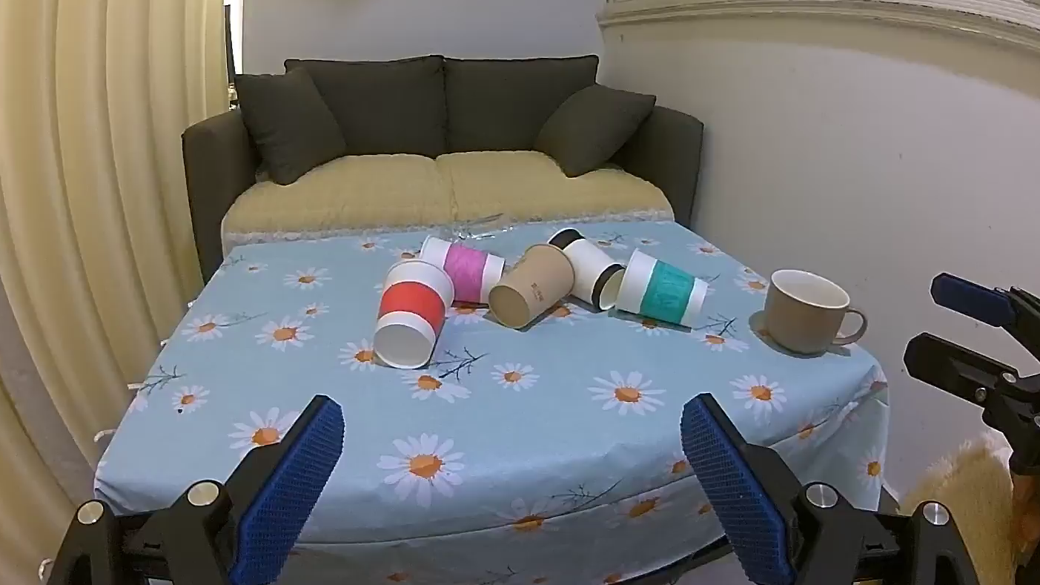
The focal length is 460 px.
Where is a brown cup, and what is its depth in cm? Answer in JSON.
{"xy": [540, 280], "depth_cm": 47.2}
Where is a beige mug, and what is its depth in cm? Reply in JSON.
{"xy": [807, 307], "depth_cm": 40.5}
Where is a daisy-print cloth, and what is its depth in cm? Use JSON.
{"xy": [514, 471], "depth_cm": 30.5}
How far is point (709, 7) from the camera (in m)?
0.986
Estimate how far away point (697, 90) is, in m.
1.131
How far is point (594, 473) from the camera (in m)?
0.316
